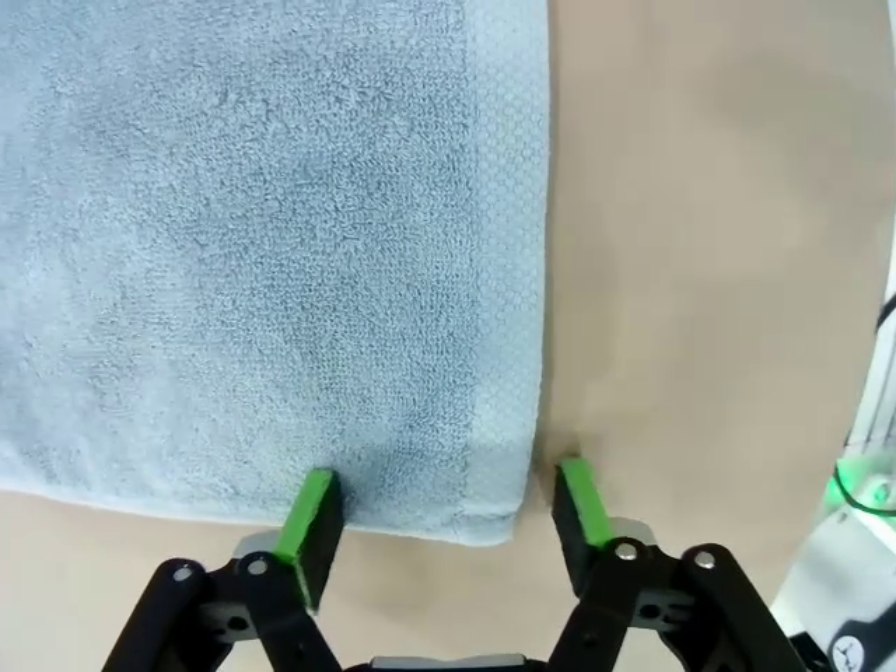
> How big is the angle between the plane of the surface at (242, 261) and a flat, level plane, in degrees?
0
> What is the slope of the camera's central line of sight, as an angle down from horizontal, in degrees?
70
